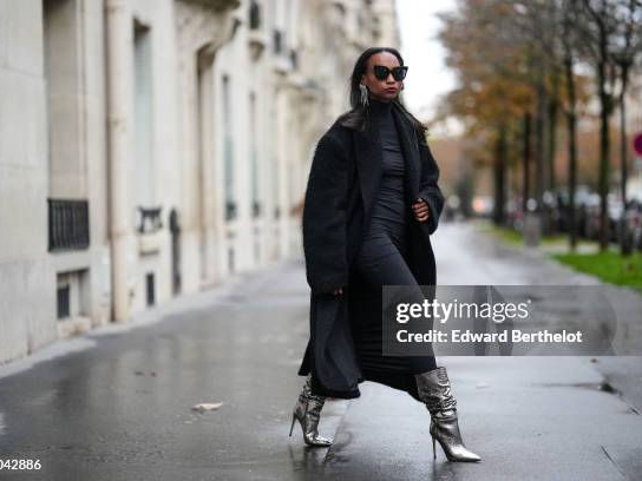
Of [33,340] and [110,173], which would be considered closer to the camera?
[33,340]

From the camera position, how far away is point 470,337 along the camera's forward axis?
503 inches

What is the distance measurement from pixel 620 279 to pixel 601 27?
12.9 meters

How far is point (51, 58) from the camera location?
2600 centimetres

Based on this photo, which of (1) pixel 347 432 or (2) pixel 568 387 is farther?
(2) pixel 568 387

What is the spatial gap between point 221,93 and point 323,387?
1244 inches

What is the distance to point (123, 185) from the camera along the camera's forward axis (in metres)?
28.2

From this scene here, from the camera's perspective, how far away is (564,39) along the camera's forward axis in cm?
6141

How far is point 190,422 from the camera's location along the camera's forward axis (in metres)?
14.7

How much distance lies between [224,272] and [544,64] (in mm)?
30381

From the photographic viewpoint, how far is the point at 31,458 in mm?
12485

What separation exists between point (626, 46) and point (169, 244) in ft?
65.7

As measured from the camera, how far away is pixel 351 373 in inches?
477

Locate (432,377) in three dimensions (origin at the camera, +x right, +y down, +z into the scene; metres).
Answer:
(0.54, 0.66, 11.94)

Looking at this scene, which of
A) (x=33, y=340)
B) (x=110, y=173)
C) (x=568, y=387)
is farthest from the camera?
(x=110, y=173)

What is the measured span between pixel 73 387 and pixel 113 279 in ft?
34.4

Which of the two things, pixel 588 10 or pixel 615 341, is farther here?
pixel 588 10

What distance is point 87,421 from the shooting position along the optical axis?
48.3 ft

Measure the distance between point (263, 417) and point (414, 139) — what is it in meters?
3.08

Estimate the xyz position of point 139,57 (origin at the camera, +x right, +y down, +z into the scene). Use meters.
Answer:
(-2.40, -2.43, 32.68)

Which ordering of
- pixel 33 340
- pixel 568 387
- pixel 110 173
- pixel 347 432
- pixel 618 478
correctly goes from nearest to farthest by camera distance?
pixel 618 478, pixel 347 432, pixel 568 387, pixel 33 340, pixel 110 173

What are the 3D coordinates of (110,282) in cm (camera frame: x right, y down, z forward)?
(-240, 48, 2814)

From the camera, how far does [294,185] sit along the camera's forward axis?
68.6 m
